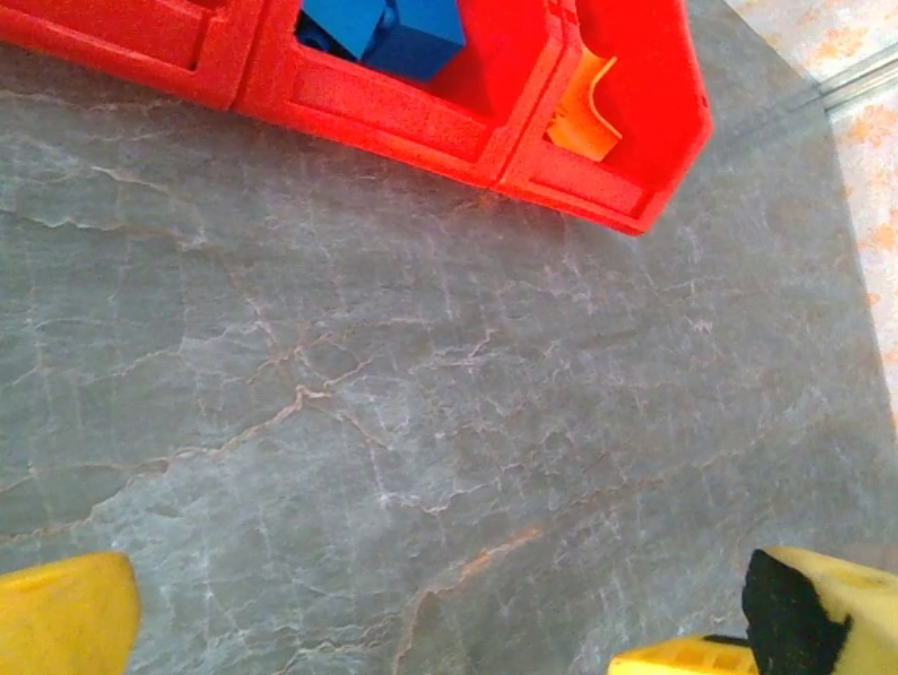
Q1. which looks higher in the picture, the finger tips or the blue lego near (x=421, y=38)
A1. the blue lego near (x=421, y=38)

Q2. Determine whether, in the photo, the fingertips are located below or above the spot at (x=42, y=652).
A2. above

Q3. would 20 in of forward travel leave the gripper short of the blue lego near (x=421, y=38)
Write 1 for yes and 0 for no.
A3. 0

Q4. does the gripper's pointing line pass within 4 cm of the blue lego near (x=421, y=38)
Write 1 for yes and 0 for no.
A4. 0

